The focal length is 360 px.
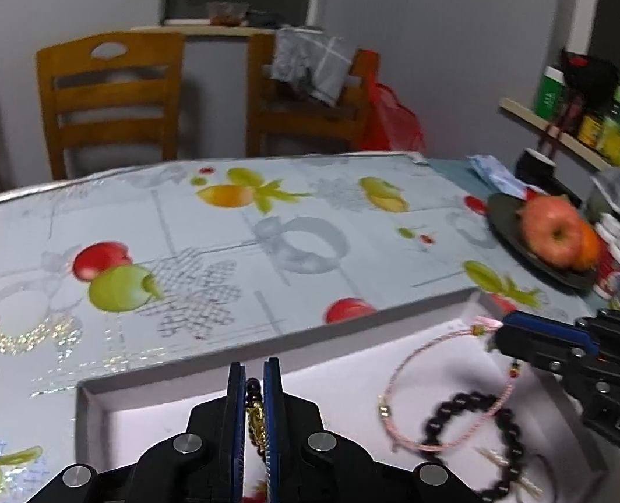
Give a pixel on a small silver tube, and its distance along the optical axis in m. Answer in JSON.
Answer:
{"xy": [385, 409], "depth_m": 0.210}

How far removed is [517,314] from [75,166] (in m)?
1.171

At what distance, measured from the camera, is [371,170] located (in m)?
0.511

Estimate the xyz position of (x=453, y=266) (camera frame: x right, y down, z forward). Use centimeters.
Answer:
(15.4, 1.3, 36.4)

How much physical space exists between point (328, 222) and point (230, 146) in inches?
37.55

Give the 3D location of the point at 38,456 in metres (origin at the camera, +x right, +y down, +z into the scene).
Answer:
(-0.148, 0.114, 0.132)

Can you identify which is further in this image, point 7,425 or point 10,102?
point 10,102

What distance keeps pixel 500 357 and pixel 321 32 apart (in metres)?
1.093

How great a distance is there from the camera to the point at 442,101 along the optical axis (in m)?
1.139

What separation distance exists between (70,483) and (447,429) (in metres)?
0.222

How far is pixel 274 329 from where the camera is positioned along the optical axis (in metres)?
0.250

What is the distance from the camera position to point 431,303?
25.5 centimetres

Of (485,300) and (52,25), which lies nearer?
(485,300)

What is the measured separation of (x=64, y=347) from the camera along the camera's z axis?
19.4cm

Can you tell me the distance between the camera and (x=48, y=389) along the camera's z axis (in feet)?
0.548

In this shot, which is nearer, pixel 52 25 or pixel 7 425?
pixel 7 425

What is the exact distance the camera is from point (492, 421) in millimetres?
216

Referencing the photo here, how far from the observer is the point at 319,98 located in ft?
3.402
